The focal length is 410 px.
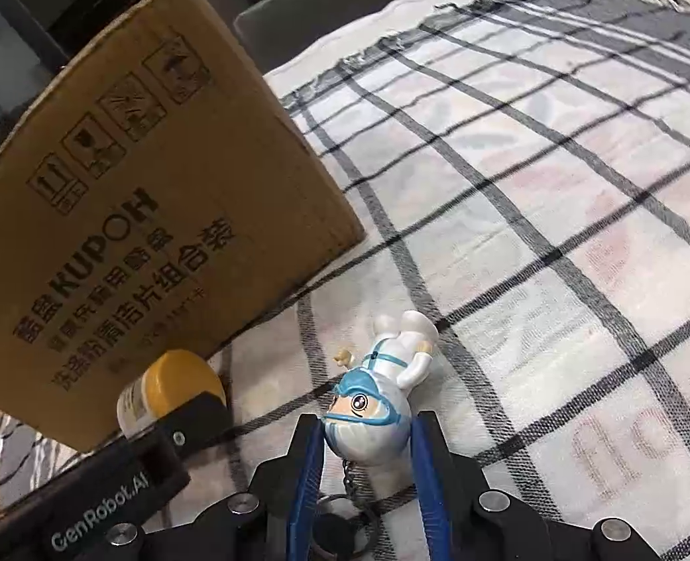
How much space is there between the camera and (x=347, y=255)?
0.206m

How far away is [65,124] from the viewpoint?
0.388ft

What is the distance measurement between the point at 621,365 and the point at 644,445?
1.13 inches

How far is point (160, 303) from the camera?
179mm

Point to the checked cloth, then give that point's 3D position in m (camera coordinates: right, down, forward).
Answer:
(624,262), at (0.106, -0.009, 0.129)

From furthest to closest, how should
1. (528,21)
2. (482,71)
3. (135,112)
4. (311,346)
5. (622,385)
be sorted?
1. (528,21)
2. (482,71)
3. (311,346)
4. (135,112)
5. (622,385)

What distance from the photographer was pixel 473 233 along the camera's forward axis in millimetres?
175

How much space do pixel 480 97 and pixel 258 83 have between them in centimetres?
16.5

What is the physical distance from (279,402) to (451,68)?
279 mm

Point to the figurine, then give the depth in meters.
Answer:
[376, 394], 0.110 meters

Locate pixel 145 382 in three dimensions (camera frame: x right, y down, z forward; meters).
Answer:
(-0.087, 0.042, 0.158)

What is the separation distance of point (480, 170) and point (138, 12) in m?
0.173

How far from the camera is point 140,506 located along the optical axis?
77 mm

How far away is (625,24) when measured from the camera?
9.10 inches

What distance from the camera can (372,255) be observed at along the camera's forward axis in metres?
0.198

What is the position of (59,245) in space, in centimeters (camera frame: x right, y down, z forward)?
(-12.1, -1.8, 14.2)

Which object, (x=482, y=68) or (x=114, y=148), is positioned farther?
(x=482, y=68)

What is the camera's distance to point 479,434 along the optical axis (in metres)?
0.121

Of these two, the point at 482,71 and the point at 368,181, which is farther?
the point at 482,71
